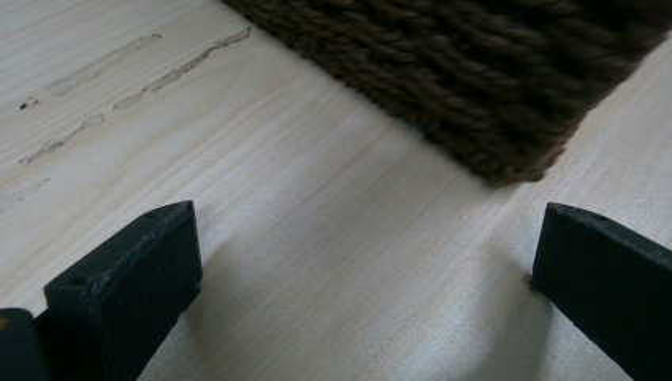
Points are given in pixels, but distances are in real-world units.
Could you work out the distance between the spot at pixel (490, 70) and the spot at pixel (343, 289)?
about 71mm
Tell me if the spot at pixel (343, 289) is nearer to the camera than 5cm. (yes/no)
no
